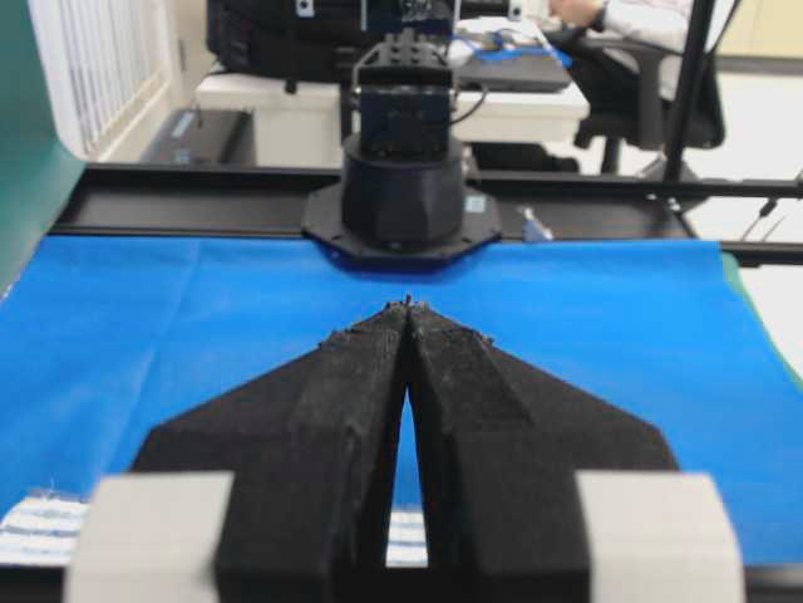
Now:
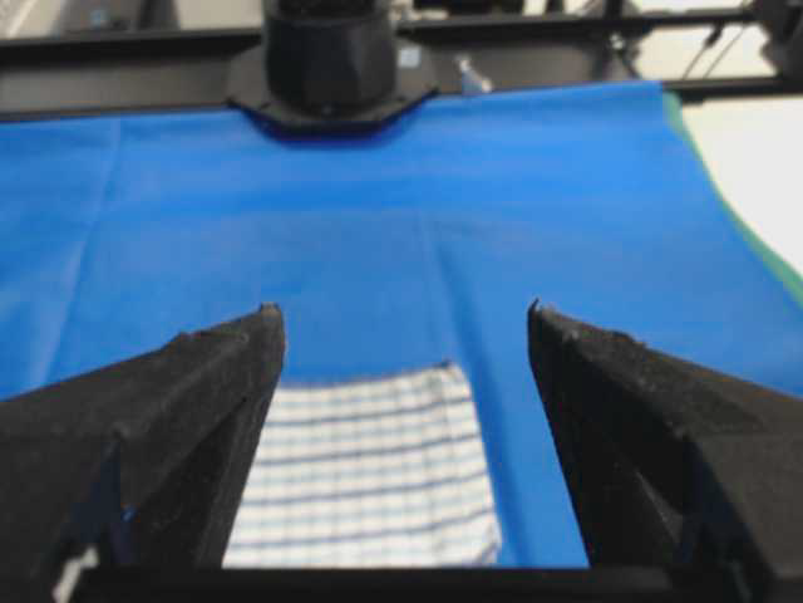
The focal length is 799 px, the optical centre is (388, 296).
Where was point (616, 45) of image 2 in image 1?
[674, 207]
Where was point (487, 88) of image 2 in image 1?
[549, 236]
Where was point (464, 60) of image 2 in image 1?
[528, 210]
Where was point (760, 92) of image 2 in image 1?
out of view
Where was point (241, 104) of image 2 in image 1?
[314, 235]
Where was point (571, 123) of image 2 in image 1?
[630, 274]
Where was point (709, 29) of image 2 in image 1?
[765, 198]
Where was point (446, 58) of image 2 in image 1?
[509, 207]
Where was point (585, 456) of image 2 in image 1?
on the gripper
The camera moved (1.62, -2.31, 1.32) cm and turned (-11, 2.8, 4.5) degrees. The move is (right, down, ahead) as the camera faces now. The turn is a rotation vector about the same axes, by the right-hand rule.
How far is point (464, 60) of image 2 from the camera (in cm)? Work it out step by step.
Match in image 1: (528, 210)
Lens distortion: small
With the camera's turn undone = (528, 210) rotated by (11, -2.8, -4.5) degrees = (479, 41)
Parallax in y = 41 - 60 = -19 px
Pixels from centre = 41 - 296 = -255 px
Depth = (focal length * move down - pixels from centre * move ahead) / parallax = (799 * (-2.31) - (-255) * 1.32) / (-19) = (-1845.69 - (-336.6)) / (-19) = -1509.09 / (-19) = 79.4 cm
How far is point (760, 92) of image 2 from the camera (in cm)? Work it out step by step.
Match in image 1: out of view, so can't triangulate
Depth by eye: about 77.0 cm
